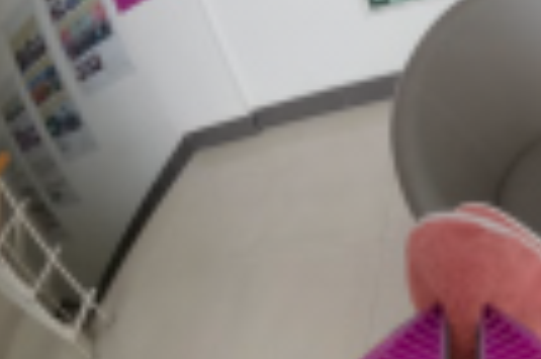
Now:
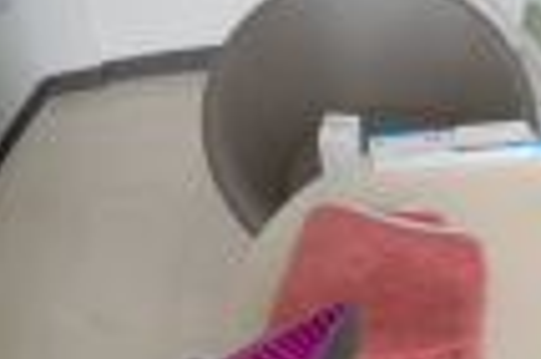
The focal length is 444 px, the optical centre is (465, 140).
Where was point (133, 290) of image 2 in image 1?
[317, 343]
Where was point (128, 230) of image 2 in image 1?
[307, 278]
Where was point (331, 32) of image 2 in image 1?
[526, 38]
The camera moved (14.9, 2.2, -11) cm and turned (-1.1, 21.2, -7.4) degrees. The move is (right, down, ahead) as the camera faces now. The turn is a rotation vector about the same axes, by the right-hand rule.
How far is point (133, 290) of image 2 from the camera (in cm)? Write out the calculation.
In image 1: (317, 343)
Lens distortion: too large to triangulate
Estimated depth ≈ 109.5 cm
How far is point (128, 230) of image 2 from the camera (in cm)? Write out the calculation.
In image 1: (307, 278)
Lens distortion: too large to triangulate
Estimated depth ≈ 128.7 cm
